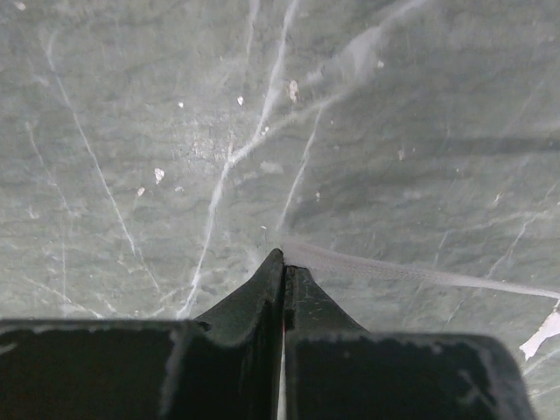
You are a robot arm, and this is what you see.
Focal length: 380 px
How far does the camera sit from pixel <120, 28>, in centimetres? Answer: 13.3 centimetres.
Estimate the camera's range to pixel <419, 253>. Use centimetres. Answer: 17.2 centimetres.
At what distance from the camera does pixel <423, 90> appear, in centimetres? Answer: 13.3 centimetres.
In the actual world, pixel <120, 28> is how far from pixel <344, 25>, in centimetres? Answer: 7.7 centimetres.
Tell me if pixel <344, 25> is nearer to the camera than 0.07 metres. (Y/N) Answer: N.
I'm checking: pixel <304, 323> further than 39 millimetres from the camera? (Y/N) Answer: Y.
